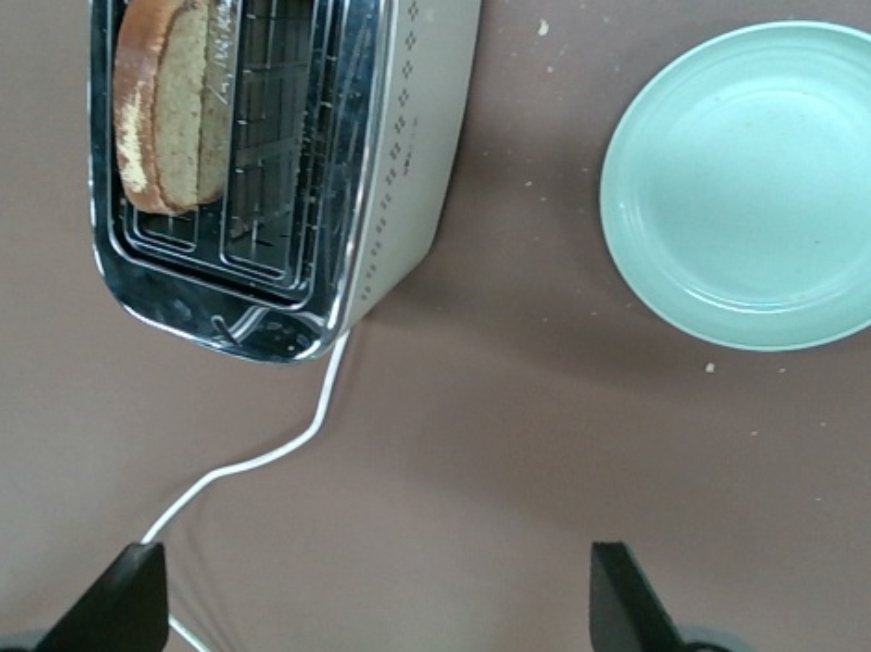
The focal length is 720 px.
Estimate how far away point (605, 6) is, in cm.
44.2
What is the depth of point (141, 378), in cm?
66.1
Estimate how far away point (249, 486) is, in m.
0.665
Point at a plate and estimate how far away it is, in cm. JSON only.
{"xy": [784, 171], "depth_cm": 43.5}
